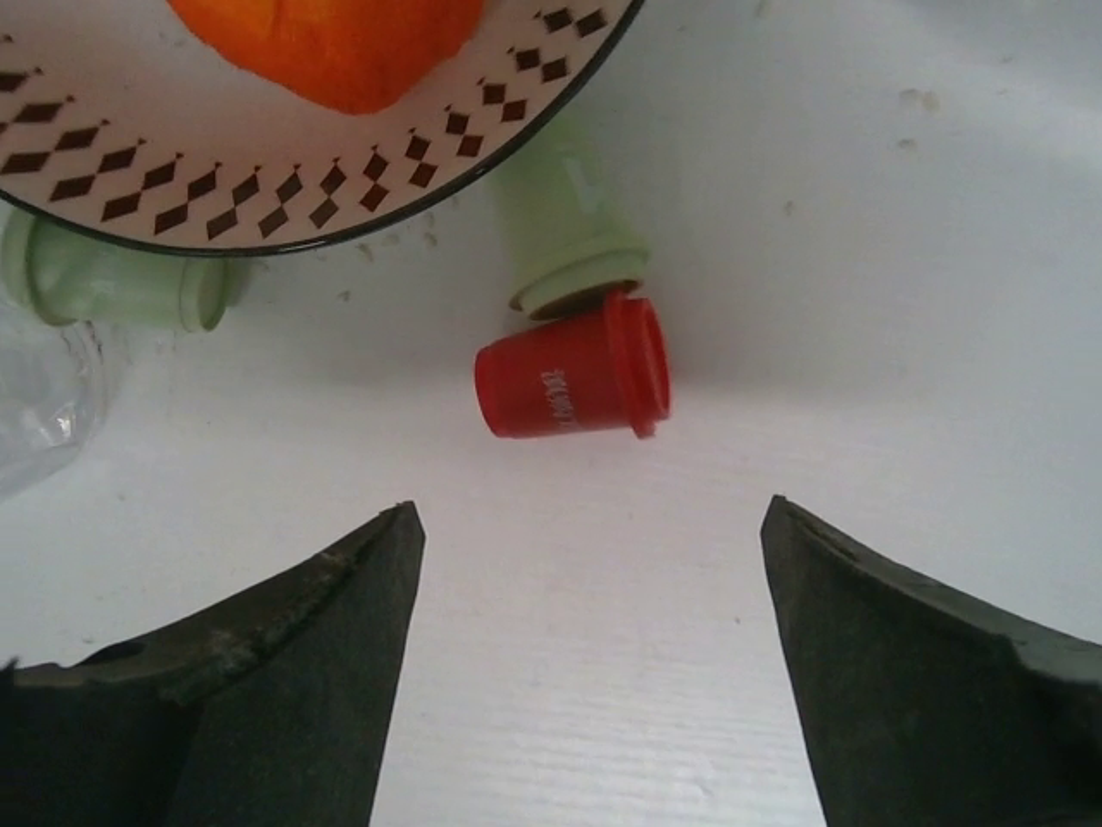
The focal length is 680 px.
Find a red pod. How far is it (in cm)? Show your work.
Pixel: (591, 371)
Opposite edges: (572, 317), (572, 431)
Apparent span = 431 - 317 = 114 px
Real span ≈ 2.6 cm
Distance = focal length × real span / apparent span = 680 × 2.6 / 114 = 15.5 cm
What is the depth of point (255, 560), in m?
0.189
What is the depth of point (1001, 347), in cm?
16.8
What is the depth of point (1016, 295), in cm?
16.6
